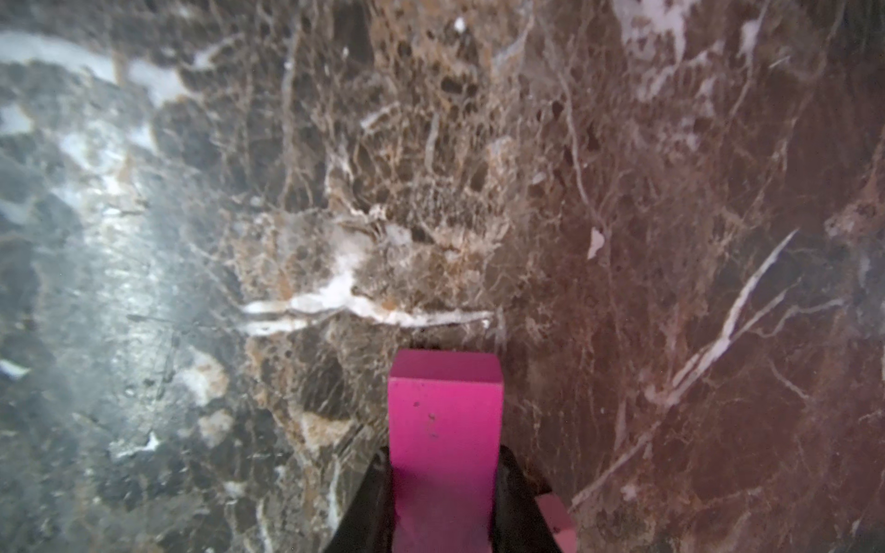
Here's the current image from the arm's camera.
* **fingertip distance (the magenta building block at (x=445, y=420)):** 0.9 in
